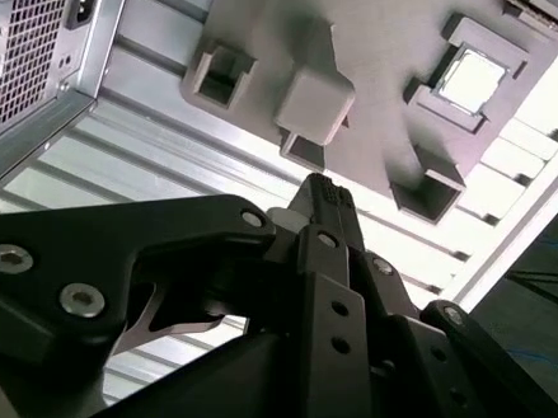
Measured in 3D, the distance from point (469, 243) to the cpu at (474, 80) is 6 in.
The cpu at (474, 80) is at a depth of 13 in.
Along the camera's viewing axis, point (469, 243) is 16 in out.
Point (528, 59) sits 13 in from the camera.
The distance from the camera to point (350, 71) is 14 in.
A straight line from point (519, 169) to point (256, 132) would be 8 in long.
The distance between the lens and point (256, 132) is 15 in.
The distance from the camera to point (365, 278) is 5 in.
